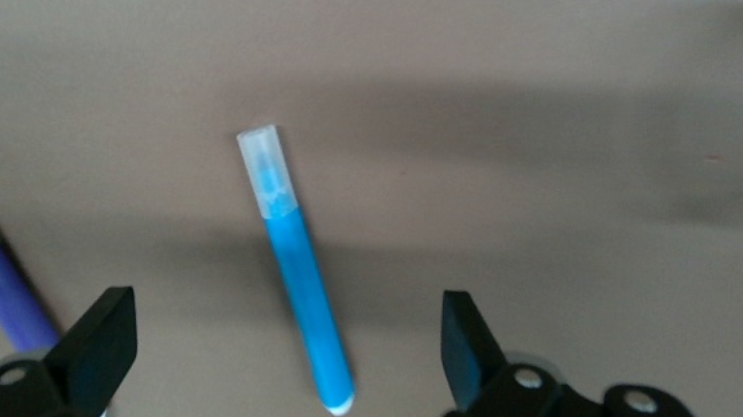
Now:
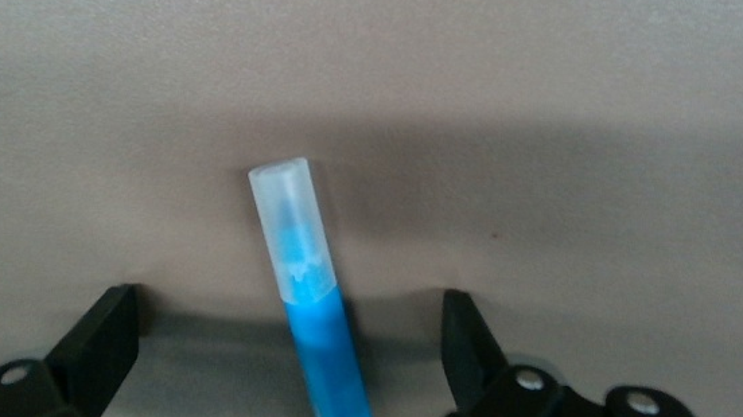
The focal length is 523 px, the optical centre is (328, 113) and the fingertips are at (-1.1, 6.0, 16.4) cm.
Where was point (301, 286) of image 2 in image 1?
[274, 206]
